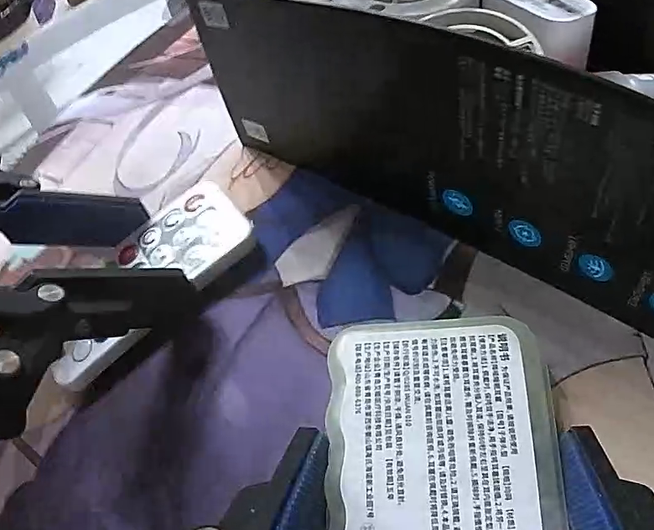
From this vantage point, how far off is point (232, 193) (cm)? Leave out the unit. 19.3
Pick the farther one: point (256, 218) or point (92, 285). point (256, 218)
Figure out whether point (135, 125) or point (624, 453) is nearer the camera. point (624, 453)
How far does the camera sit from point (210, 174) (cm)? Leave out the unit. 20.3
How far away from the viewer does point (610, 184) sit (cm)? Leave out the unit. 9.7
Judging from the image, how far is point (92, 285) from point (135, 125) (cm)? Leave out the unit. 13.8
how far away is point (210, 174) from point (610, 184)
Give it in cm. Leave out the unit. 15.2
